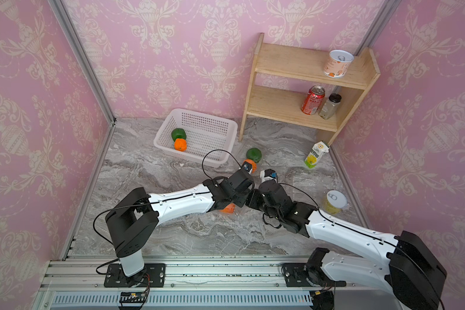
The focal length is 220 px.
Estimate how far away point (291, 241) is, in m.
0.829
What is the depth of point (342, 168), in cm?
108.8
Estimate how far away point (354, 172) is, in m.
1.011
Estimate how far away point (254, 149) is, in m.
1.030
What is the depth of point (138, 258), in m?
0.590
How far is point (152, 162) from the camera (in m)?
1.051
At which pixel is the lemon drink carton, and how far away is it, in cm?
(313, 157), 97.4 cm
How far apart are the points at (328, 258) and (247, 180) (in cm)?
32.2
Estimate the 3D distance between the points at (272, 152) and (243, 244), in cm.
46.4
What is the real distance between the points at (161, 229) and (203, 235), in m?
0.168
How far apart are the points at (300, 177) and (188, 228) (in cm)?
54.3
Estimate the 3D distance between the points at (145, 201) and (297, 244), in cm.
63.5
